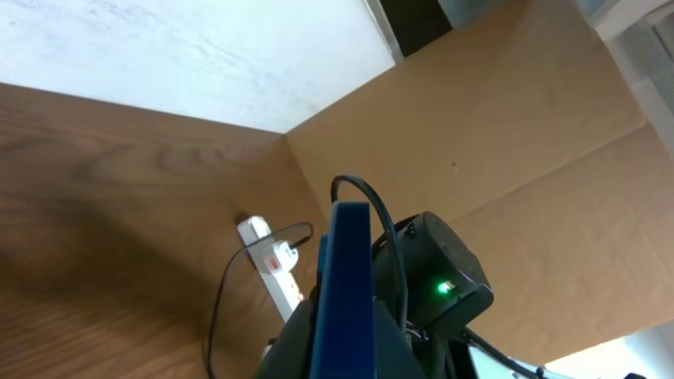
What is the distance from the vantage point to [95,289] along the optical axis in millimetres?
394

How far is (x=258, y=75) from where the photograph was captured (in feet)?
2.252

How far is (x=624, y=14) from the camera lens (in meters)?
2.535

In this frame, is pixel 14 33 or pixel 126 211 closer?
pixel 14 33

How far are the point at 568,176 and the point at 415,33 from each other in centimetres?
50.2

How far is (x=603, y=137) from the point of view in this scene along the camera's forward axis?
854mm

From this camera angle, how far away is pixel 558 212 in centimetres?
89.4

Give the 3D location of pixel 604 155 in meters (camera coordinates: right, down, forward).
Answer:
(0.586, -0.074, 0.856)

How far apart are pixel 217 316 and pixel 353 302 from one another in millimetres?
502

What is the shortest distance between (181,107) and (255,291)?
1.058 ft

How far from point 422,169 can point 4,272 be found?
824mm

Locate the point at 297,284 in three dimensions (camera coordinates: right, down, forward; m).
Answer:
(-0.074, 0.182, 0.770)

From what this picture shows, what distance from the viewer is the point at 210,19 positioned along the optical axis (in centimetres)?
47.7

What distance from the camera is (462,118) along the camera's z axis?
94.7 centimetres

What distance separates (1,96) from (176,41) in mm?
187

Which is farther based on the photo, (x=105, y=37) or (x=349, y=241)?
(x=105, y=37)

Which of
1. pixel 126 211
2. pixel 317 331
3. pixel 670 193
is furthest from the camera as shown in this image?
pixel 670 193

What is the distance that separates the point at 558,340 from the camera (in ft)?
2.995

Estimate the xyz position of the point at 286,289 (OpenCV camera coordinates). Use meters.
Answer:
(-0.083, 0.166, 0.668)

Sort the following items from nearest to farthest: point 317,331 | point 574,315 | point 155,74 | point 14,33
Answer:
point 317,331 → point 14,33 → point 155,74 → point 574,315

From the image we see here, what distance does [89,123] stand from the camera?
489 mm

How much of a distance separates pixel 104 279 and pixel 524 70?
898mm

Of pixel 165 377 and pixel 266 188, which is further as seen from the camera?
pixel 266 188
